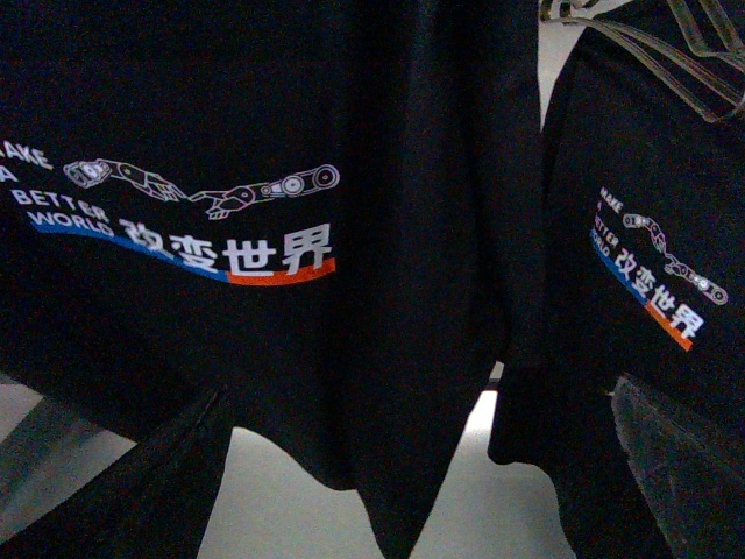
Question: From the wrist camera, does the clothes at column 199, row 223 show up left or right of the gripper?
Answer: Left, judging by the image.

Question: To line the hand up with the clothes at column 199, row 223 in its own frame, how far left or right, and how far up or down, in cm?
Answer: Move the gripper 11.9 centimeters left and 4.3 centimeters down.

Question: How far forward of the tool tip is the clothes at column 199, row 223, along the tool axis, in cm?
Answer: Around 19.8 centimeters forward.

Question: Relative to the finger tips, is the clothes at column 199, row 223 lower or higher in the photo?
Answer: In the photo, the clothes at column 199, row 223 appears higher than the finger tips.

